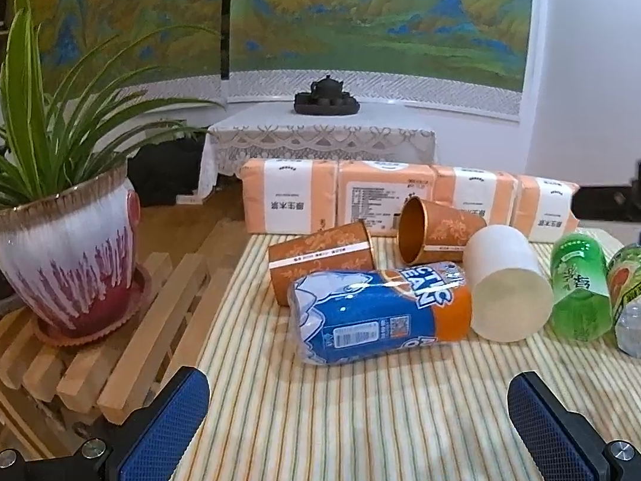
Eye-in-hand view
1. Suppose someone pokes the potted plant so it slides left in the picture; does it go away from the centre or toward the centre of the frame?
Away from the centre
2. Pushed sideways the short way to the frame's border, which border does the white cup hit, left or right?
Right
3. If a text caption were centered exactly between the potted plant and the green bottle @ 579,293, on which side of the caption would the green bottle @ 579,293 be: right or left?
Right
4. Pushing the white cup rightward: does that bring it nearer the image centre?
No
